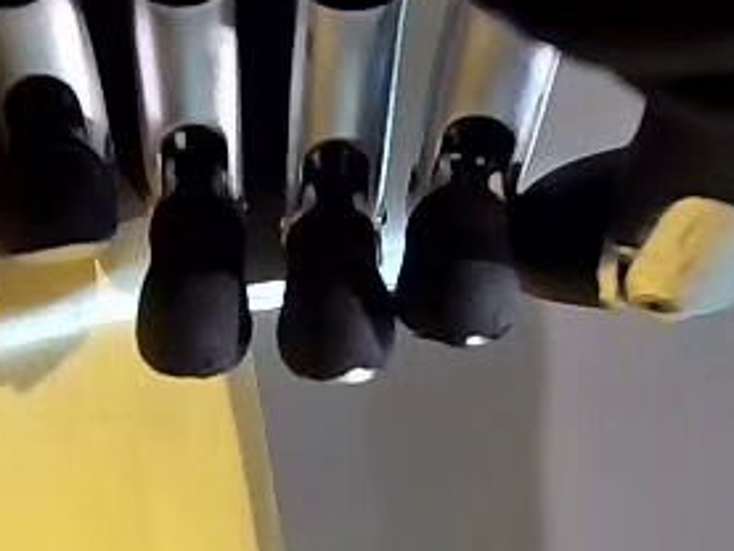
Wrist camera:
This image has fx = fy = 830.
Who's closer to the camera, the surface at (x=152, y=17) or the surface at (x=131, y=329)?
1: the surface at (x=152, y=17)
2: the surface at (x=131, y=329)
1
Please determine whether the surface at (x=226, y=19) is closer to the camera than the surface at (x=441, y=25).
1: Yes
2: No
1
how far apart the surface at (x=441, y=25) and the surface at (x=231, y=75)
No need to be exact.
0.03 m.
